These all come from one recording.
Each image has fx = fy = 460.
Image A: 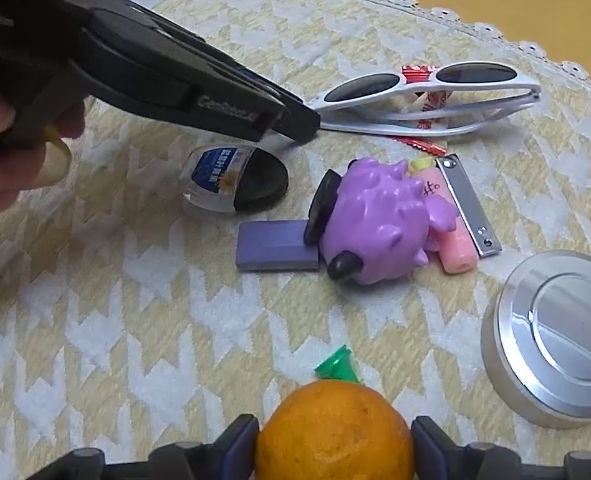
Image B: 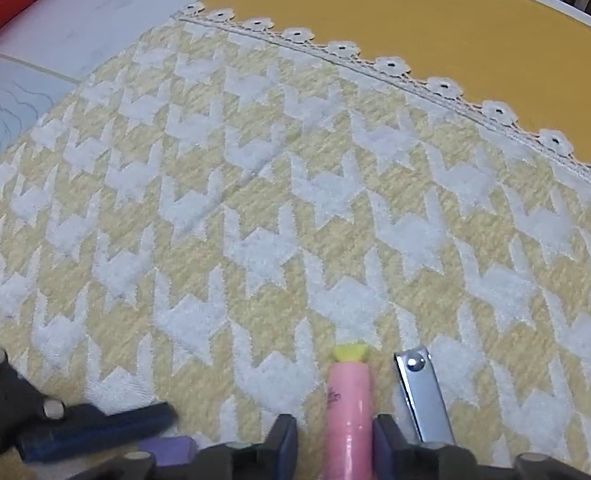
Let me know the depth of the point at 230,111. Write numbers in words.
Twenty-five centimetres.

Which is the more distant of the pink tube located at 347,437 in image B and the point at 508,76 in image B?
The point at 508,76 in image B.

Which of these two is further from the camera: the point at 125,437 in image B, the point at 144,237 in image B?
The point at 144,237 in image B.

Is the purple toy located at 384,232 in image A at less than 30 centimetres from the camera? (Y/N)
Y.

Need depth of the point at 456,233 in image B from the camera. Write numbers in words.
Twenty centimetres.

